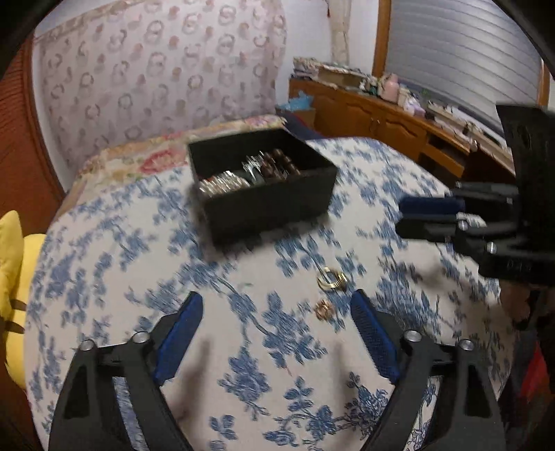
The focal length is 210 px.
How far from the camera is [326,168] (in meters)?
0.21

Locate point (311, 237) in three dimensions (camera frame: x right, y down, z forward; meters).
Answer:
(0.033, 0.001, 0.205)

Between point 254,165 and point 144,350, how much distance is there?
238mm

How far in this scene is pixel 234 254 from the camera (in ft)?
0.61

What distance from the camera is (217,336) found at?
0.14m

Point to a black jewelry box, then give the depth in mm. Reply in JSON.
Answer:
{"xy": [267, 194], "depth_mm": 174}

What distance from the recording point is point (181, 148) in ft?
3.19

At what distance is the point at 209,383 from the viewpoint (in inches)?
4.35

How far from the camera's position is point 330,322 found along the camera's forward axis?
0.15m

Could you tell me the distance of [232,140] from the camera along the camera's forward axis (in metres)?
0.25

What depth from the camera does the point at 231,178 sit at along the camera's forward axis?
0.25m

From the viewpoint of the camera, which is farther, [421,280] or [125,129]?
[125,129]

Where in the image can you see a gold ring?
[332,278]

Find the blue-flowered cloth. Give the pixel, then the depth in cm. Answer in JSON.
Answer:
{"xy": [243, 347], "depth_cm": 13.1}

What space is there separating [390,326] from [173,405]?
140 millimetres

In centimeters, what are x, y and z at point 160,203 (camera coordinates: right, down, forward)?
(-14.3, -4.1, 23.3)

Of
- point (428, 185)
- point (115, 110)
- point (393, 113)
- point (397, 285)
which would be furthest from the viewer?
point (115, 110)

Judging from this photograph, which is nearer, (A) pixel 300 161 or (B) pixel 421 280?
(B) pixel 421 280

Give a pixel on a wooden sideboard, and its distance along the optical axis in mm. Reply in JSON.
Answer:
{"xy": [399, 128], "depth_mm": 1096}

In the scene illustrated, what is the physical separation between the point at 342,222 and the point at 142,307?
210mm
